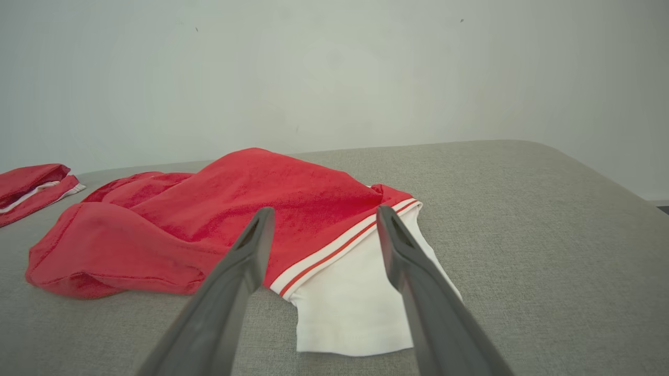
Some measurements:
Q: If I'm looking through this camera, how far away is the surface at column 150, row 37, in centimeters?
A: The surface at column 150, row 37 sits about 57.4cm away.
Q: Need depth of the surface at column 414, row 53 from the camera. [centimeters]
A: 55.3cm from the camera.
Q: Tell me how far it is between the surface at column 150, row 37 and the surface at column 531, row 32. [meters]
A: 0.843m
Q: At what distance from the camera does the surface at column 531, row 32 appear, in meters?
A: Somewhere near 0.515m.
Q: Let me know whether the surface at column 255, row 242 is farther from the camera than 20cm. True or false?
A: False
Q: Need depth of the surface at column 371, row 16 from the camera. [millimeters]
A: Estimated at 526mm.
